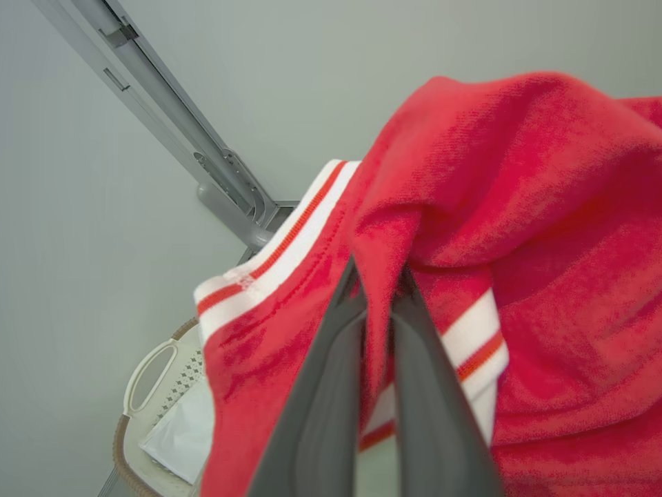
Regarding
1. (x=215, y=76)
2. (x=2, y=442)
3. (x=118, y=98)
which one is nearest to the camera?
(x=2, y=442)

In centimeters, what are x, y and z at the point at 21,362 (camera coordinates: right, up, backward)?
(-38.3, -14.2, -44.0)

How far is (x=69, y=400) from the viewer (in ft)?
1.581

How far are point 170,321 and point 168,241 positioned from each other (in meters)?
0.134

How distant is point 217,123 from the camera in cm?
66.5

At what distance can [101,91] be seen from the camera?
0.496m

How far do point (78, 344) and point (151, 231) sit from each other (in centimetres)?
18.5

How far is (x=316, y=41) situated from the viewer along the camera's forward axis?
0.453 metres

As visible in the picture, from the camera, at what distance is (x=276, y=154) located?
67.3 cm

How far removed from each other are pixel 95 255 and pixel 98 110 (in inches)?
8.13

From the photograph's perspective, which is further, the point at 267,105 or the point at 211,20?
the point at 267,105

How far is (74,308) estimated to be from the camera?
483mm

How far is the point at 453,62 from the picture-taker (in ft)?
1.310

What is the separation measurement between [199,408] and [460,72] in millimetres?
610

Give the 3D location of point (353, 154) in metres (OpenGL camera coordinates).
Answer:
(0.041, 0.166, -0.589)

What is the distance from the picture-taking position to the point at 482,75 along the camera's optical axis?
15.58 inches

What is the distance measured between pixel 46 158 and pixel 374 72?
0.443m

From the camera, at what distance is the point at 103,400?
517 millimetres

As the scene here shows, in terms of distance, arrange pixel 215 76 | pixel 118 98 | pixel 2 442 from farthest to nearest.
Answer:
pixel 215 76, pixel 118 98, pixel 2 442

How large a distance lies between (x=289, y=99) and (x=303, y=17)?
0.134 metres

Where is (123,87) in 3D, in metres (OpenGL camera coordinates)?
(-0.312, 0.244, -0.520)

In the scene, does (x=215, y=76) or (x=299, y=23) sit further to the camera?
(x=215, y=76)

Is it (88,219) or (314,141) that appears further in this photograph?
(314,141)
